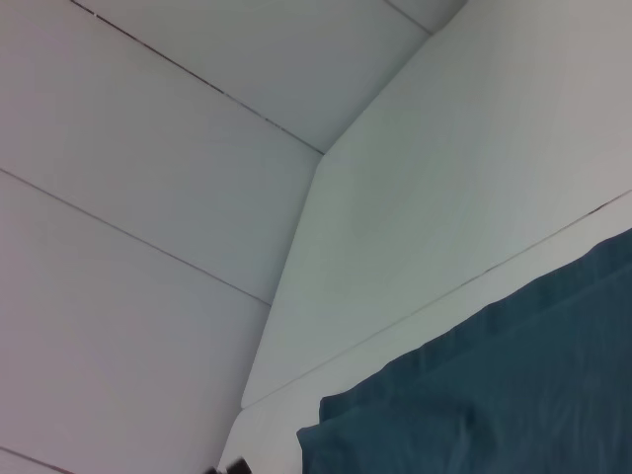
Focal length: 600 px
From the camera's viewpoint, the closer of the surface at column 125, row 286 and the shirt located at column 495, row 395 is the shirt located at column 495, row 395.
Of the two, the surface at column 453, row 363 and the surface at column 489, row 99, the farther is the surface at column 489, row 99.
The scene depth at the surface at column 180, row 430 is 980 mm.
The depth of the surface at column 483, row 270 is 535 mm.
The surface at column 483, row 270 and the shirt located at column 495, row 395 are 130 mm apart.
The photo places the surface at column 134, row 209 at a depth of 1071 mm.
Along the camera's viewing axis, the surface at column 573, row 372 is 383 mm out.
